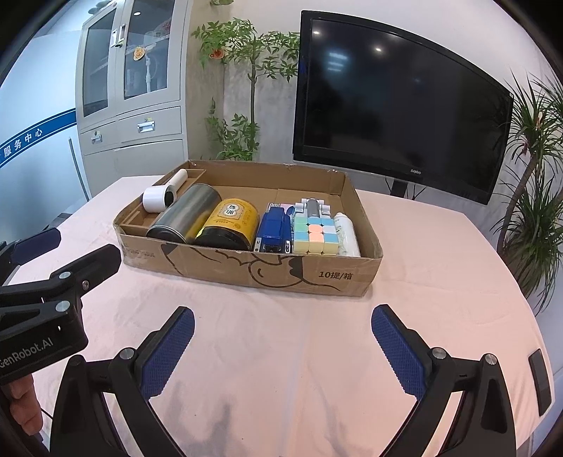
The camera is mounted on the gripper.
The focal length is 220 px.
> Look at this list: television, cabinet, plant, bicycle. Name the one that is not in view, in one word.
Bicycle
> Is the point seen at x=274, y=229 or is the shallow cardboard box seen at x=246, y=270 the farther one from the camera?
the point seen at x=274, y=229
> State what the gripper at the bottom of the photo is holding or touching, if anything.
The gripper is open and is not holding anything.
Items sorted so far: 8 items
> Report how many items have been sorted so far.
So far, 8 items have been sorted.
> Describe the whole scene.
A cardboard box holding assorted containers and small colourful items sits on a pale table, with black robot grippers in the foreground. Behind it are a large dark screen, a grey cabinet with glass doors and some green plants.
